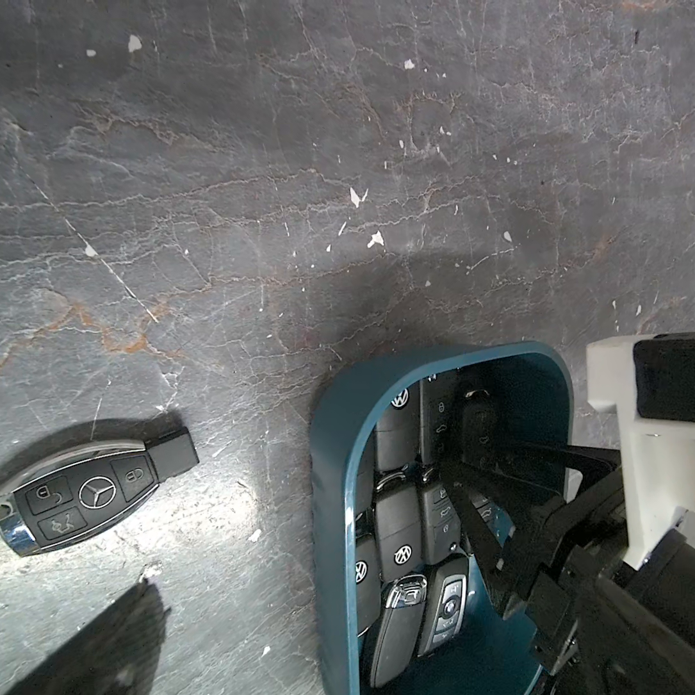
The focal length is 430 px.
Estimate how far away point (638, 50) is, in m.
0.347
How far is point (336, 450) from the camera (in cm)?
19.5
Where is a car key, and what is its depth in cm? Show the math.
Pixel: (86, 487)
Edge pixels: (77, 446), (112, 525)
Apparent span = √((112 - 77)² + (525 - 446)²) = 86 px
True span ≈ 3.4 cm
Depth = focal length · true span / apparent span = 430 · 3.4 / 86 = 17.0 cm
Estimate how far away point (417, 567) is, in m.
0.300
